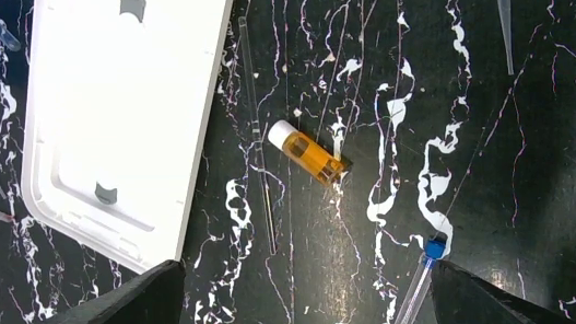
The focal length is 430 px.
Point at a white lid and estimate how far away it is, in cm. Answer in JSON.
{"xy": [279, 132], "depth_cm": 33.1}
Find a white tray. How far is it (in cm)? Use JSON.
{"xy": [120, 88], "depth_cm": 40.6}
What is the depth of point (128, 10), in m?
0.387
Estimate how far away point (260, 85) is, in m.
0.353
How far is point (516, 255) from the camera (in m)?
0.298
